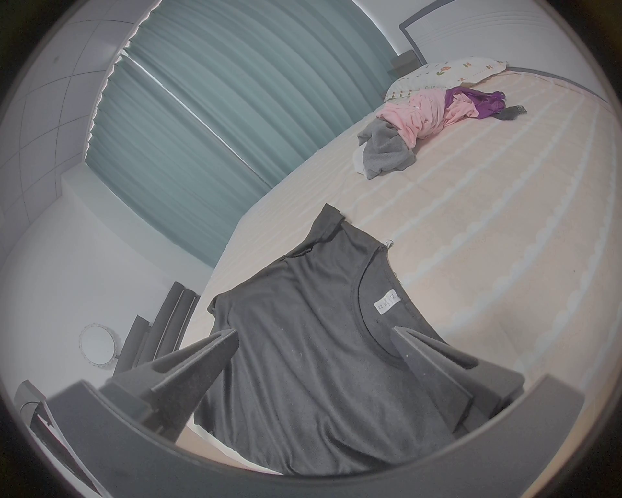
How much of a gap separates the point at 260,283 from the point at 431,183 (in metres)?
0.44

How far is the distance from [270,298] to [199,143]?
1707 mm

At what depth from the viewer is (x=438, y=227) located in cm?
20.1

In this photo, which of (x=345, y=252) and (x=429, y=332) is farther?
(x=345, y=252)

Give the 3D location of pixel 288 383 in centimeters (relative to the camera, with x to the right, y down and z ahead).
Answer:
(-3.1, 18.9, 19.8)

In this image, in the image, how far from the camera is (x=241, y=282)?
0.53m

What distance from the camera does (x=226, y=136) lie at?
4.031 feet

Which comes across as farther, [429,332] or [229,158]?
[229,158]

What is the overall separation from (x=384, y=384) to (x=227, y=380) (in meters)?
0.32

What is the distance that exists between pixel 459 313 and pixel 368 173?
0.36 meters

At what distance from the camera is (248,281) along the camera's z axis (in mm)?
477

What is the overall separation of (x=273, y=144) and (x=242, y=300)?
4.582 feet

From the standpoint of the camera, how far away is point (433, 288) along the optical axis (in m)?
0.17

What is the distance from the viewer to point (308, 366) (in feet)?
0.65

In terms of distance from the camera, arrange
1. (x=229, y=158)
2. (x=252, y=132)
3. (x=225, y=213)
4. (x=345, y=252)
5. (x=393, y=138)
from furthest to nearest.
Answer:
(x=225, y=213)
(x=229, y=158)
(x=252, y=132)
(x=393, y=138)
(x=345, y=252)

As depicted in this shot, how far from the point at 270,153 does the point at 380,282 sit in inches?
60.67

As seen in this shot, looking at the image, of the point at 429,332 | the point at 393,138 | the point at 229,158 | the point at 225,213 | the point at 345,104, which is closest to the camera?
the point at 429,332

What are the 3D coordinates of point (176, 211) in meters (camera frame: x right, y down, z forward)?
(-1.649, -0.462, 1.689)

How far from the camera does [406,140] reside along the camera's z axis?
30.9cm

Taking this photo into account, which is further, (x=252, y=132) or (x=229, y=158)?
(x=229, y=158)

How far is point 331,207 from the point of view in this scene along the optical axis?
343 mm

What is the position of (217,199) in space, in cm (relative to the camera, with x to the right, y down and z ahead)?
(-100.8, -54.3, 164.1)

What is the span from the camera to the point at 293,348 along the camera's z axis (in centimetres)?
23.3
